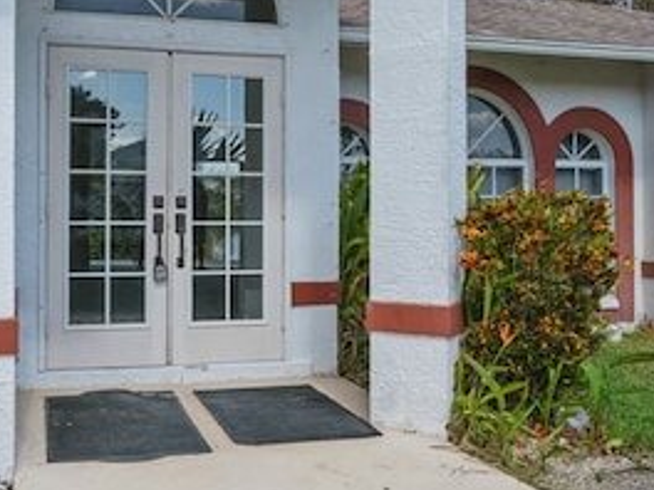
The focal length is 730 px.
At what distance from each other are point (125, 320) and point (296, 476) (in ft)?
6.50

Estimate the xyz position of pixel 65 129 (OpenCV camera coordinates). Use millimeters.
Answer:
(-1887, -830, 4981)

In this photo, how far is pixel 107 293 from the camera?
17.0 ft

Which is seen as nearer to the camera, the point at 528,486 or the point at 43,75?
the point at 528,486

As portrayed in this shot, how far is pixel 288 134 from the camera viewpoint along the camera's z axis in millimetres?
5643

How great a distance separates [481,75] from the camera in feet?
27.1

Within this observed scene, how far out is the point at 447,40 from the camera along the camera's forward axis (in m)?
4.60

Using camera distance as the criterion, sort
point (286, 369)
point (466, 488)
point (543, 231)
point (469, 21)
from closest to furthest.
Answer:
point (466, 488), point (543, 231), point (286, 369), point (469, 21)

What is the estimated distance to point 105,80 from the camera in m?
5.09

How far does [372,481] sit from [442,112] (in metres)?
2.19

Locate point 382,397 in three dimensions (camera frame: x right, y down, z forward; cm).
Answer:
(32, 96, 487)

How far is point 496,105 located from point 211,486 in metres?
6.00

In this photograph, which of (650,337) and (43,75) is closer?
(43,75)

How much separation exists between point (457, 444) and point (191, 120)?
112 inches

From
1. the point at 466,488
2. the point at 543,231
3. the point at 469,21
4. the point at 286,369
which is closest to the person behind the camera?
the point at 466,488

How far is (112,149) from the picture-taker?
16.9 feet

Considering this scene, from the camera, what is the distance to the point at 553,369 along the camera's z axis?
4.91m

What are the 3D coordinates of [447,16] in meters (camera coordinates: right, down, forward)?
(0.70, -1.41, 4.59)

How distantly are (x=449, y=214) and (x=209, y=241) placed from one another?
1821 mm

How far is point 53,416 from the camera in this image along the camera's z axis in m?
4.51

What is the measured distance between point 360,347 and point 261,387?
33.6 inches

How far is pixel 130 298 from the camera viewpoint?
5.27 m

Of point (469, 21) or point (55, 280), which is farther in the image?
point (469, 21)
